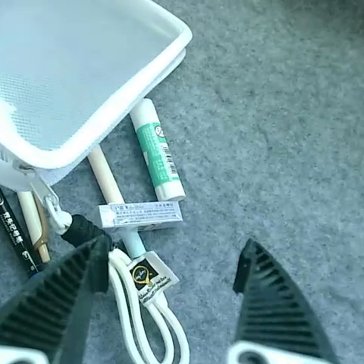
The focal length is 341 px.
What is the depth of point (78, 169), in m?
0.257
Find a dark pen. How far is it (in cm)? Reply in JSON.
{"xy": [9, 224], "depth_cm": 23.3}
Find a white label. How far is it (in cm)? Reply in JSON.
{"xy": [140, 214], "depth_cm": 22.8}
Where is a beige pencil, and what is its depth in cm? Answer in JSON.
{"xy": [104, 176], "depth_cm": 24.6}
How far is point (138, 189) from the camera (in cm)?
25.7
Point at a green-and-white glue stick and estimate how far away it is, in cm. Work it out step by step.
Pixel: (157, 152)
Edge pixels: (144, 155), (168, 147)
Size in pixels = √((168 − 144)² + (155 − 147)²) = 25 px
Actual size ≈ 1.9 cm
Distance from the camera = focal length × actual size / size in pixels = 341 × 1.9 / 25 = 25.9 cm
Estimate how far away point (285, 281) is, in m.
0.100
